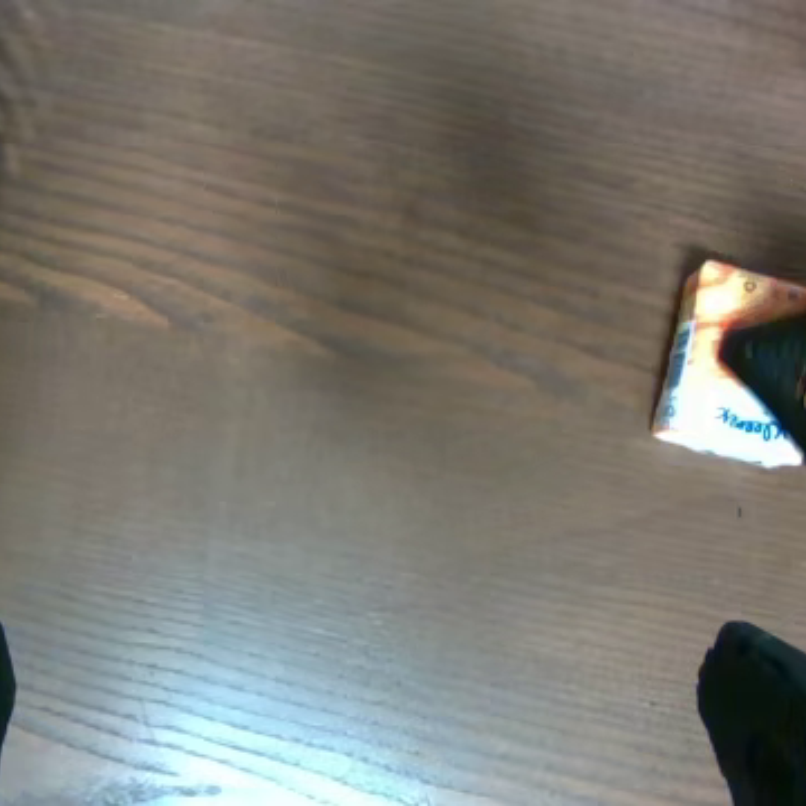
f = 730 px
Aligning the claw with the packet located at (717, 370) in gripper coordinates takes 14.8 cm right and 4.4 cm down.
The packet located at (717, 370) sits 25.3 cm from the gripper's fingertips.
